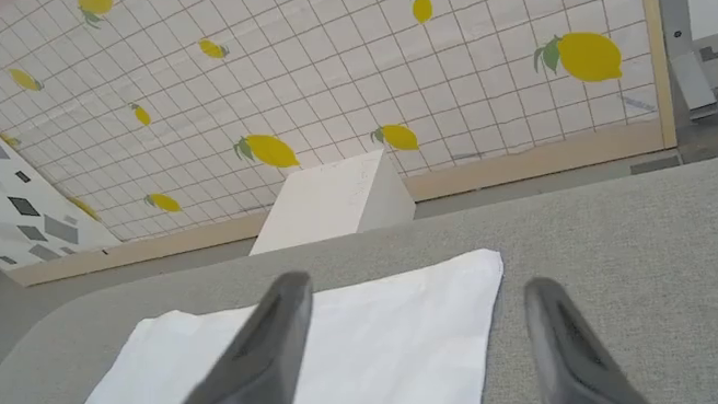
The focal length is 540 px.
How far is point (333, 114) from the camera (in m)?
0.962
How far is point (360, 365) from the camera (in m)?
0.343
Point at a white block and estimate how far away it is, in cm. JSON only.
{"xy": [347, 196], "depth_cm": 93.0}
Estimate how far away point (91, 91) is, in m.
1.023
